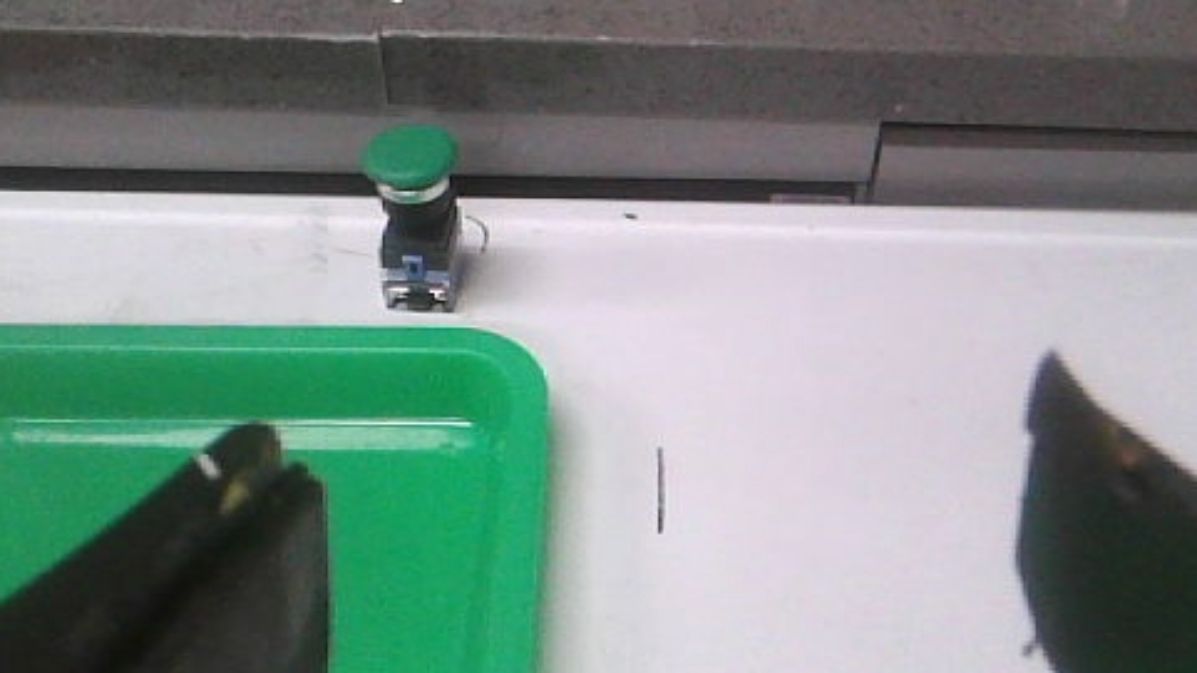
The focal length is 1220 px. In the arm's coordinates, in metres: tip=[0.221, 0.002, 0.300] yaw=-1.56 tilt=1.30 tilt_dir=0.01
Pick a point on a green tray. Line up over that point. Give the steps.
Green tray: at (3, 443)
Spot straight below the gripper: below the image
Gap right in the image ≈ -0.250 m
Gap up in the image ≈ 0.240 m
Image right, in the arm's axes = (cos(yaw), sin(yaw)) = (cos(-1.56), sin(-1.56)) = (0.011, -1.000)
Image up, in the arm's axes = (-sin(yaw), cos(yaw)) = (1.000, 0.011)
Move = gap right · image right + gap up · image up = -0.250 · (0.011, -1.000) + 0.240 · (1.000, 0.011) = (0.237, 0.253) m
Goal = tip + move = (0.221, 0.002) + (0.237, 0.253) = (0.458, 0.255) m
Length of the move = √(0.237² + 0.253²) = 0.347 m
Lined up to begin with (within 0.02 m)? 0.347 ≥ 0.02, so no
